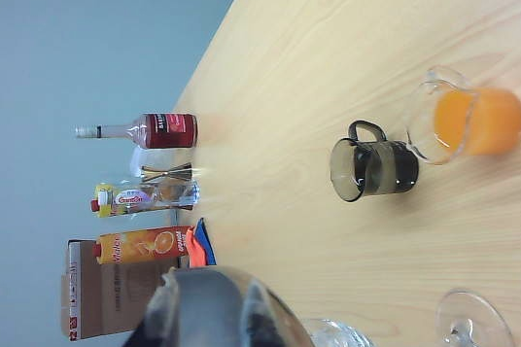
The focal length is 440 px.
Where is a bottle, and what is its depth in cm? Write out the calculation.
Position in the image: (154, 129)
Opposite edges: (75, 131), (196, 131)
Size in the image = 196 − 75 = 121 px
Physical size ≈ 29.2 cm
Depth = focal length × physical size / size in the image = 440 × 29.2 / 121 = 106.2 cm
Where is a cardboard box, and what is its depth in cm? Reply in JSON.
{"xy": [106, 296], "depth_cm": 122.4}
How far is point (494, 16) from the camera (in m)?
0.34
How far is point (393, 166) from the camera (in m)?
0.40
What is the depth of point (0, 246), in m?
1.97
